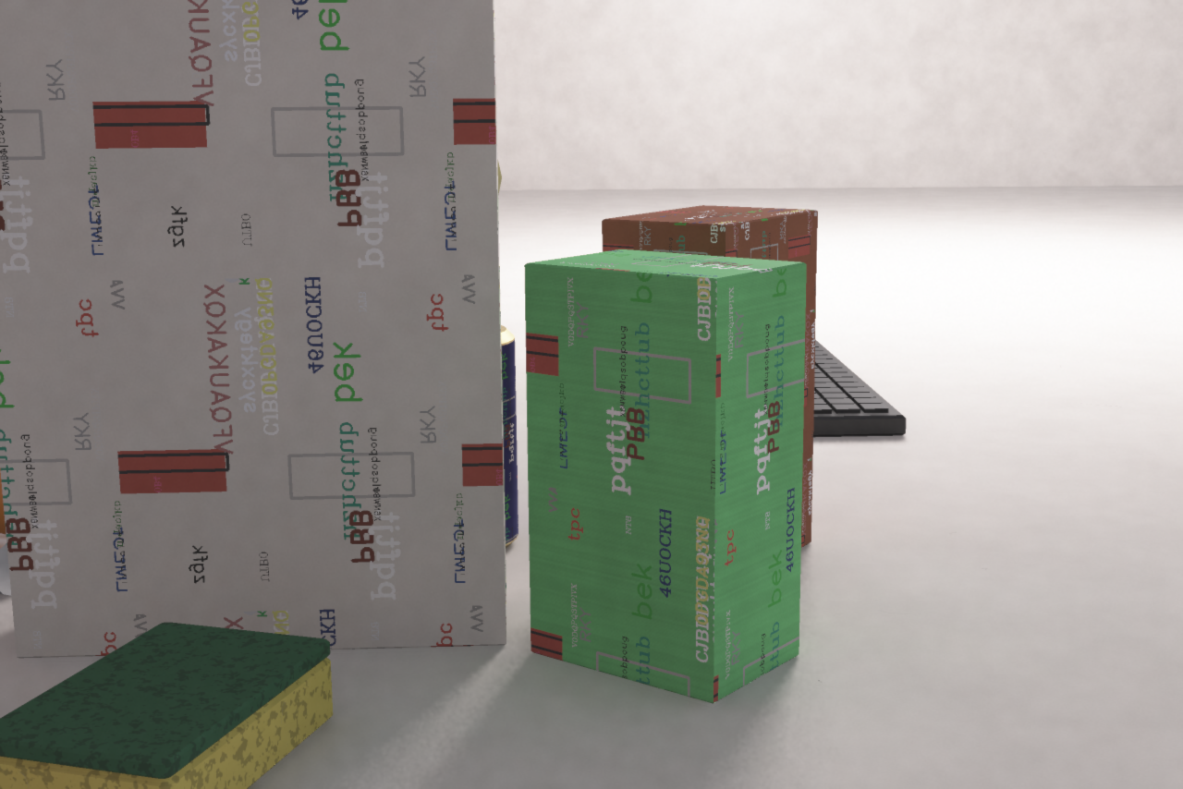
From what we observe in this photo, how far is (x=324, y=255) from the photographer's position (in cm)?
60.3

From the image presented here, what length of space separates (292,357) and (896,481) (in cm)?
41.8

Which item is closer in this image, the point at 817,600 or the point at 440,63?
the point at 440,63

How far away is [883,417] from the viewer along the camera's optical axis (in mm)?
1009

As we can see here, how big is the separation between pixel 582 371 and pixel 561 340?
0.050 ft

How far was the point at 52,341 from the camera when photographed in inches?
23.77

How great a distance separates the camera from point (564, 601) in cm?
61.4

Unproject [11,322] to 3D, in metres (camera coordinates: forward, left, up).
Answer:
(0.601, 0.227, 0.028)

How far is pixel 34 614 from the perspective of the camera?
0.625 m

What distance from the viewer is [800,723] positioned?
0.558 meters

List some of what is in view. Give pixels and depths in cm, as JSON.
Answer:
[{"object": "box", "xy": [665, 465], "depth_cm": 57.1}]

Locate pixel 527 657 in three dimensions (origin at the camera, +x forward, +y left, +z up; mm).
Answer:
(625, 26, -107)

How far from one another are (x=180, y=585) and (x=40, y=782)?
157mm

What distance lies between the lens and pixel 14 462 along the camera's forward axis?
61.2 cm

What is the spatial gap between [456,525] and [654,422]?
4.16 inches

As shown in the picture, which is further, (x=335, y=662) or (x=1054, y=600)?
(x=1054, y=600)

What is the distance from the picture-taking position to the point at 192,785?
0.473 metres

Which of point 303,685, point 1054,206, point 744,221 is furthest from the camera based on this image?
point 1054,206
